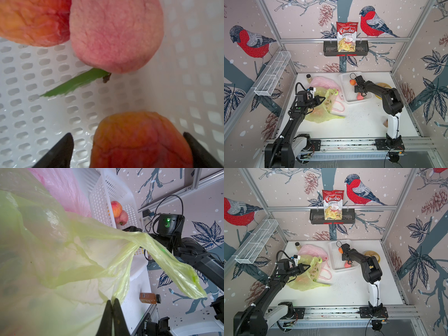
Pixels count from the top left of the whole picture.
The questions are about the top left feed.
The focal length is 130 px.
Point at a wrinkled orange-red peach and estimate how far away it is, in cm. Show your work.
Pixel: (139, 149)
Opposite edges: (92, 147), (189, 147)
Size in the image = 189 − 92 = 97 px
Real size ≈ 5.5 cm
Distance = focal length × real size ÷ size in the image = 130 × 5.5 ÷ 97 = 7.4 cm
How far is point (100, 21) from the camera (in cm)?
6.8
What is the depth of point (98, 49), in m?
0.07
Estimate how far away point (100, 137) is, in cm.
7.6
